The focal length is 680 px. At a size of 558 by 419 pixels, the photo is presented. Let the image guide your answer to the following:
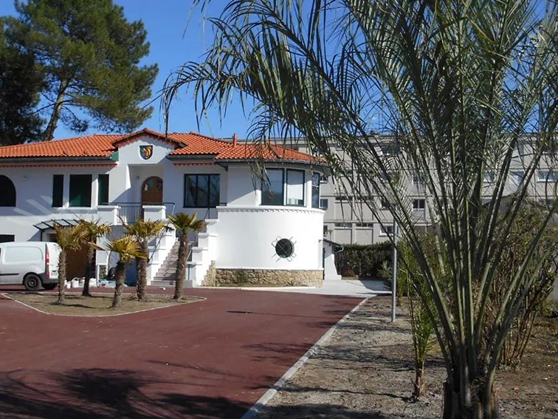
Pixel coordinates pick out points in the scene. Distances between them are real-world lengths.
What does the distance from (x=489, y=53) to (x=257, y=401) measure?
4587mm

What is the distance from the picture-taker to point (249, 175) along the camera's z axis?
29445mm

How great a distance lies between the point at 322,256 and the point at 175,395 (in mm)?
25493

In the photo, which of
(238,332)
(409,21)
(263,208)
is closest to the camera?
(409,21)

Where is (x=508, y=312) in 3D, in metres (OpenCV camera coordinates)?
(1.53, 0.69, 4.57)

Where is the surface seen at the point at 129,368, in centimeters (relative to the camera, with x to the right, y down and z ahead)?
(-207, 220, 927)

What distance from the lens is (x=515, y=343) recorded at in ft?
28.5

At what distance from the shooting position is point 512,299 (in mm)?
4660

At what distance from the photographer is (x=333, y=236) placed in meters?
58.7

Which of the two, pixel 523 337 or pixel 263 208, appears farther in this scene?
pixel 263 208

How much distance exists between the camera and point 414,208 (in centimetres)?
532

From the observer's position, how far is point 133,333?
12.9m

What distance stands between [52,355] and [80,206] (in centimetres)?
2291

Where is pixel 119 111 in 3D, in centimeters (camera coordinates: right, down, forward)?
(-892, -543, 3761)

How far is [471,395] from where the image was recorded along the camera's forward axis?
173 inches

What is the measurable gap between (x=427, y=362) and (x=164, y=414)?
414cm

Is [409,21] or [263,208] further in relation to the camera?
[263,208]

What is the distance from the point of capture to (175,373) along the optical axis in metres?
8.94

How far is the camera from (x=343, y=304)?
68.4 ft

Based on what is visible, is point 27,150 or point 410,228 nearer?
point 410,228

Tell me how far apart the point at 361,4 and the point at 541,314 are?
1189 cm

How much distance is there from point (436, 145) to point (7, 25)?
38.9 metres

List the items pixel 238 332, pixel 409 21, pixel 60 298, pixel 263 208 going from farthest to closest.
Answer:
pixel 263 208
pixel 60 298
pixel 238 332
pixel 409 21
